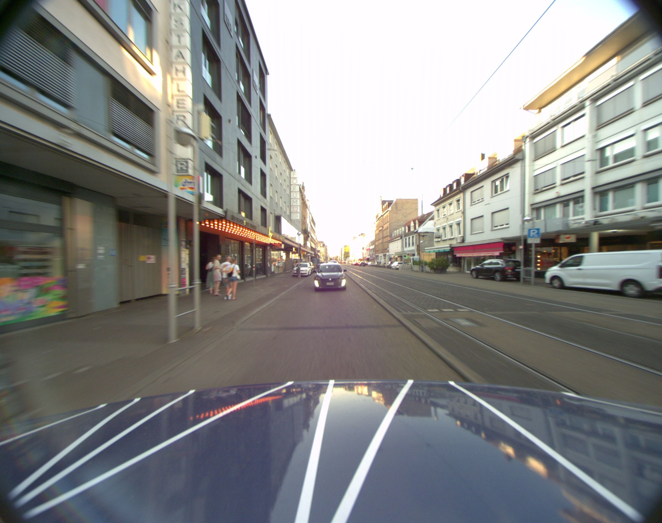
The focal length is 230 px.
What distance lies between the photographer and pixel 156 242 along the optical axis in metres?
9.83

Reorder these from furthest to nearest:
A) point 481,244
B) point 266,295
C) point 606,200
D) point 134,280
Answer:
point 481,244 → point 606,200 → point 266,295 → point 134,280

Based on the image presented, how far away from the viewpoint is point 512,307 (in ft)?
25.3

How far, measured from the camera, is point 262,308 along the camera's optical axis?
28.2ft

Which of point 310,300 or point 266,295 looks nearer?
point 310,300

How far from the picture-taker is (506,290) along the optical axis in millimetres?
12661

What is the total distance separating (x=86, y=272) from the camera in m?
6.23

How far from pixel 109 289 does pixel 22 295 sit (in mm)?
1919

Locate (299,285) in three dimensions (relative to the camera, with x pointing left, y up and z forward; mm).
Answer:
(2390, -1528, 16887)

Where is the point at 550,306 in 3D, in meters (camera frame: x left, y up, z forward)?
(-7.34, -1.41, 7.81)

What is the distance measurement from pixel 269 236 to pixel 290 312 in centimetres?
1094

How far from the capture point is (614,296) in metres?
10.6

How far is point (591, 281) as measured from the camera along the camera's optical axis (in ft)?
36.1

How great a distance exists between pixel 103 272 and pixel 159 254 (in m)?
3.32

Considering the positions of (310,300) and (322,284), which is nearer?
(310,300)

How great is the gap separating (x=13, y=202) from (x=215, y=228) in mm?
7105

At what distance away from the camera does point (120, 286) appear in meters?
8.09

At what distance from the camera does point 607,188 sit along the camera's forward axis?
14.0 metres

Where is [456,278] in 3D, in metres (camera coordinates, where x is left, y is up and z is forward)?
(-11.33, -1.32, 21.26)

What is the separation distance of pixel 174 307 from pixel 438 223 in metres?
36.1

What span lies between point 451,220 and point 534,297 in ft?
78.9

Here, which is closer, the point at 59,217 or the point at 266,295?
the point at 59,217

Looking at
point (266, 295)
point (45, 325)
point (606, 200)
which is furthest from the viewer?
point (606, 200)
